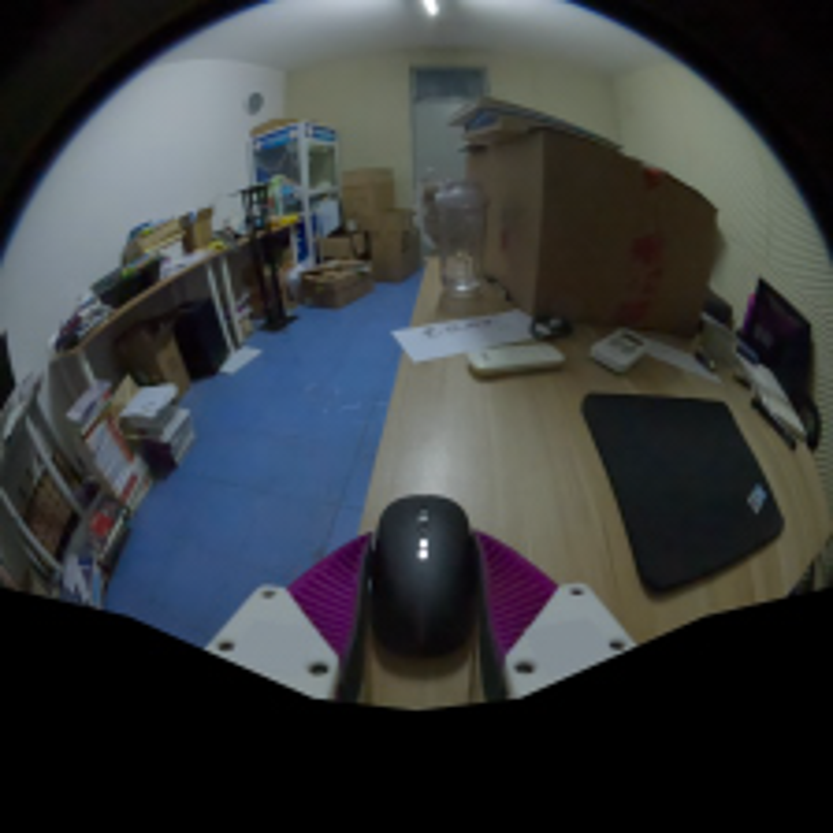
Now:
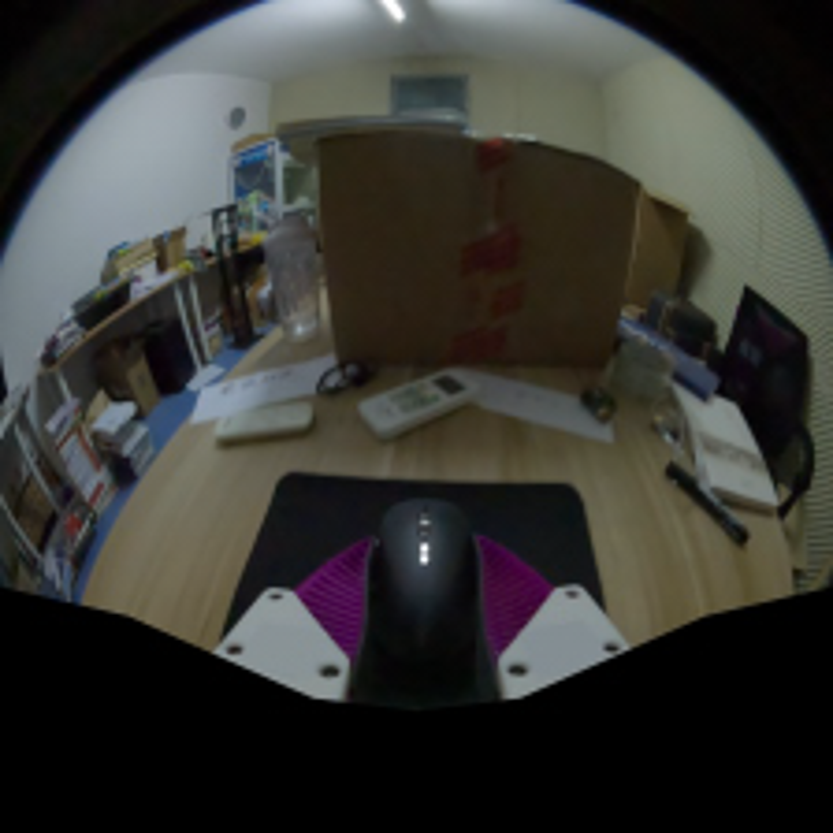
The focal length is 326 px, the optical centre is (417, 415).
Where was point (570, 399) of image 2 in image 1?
[691, 357]
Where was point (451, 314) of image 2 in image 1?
[621, 286]
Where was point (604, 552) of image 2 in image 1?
[746, 440]
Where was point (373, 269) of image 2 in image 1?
[578, 242]
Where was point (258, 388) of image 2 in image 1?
[468, 332]
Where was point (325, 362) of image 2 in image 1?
[517, 316]
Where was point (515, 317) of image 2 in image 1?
[654, 295]
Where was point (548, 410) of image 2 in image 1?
[684, 362]
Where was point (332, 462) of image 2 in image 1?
[600, 389]
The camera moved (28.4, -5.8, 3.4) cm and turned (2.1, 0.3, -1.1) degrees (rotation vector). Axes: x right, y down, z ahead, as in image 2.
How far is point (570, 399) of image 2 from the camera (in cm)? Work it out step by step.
Same point in image 1: (691, 357)
Lens distortion: too large to triangulate
Depth ~ 38.0 cm
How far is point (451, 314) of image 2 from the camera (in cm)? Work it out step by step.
Same point in image 1: (621, 286)
Lens distortion: too large to triangulate
Depth ~ 38.9 cm
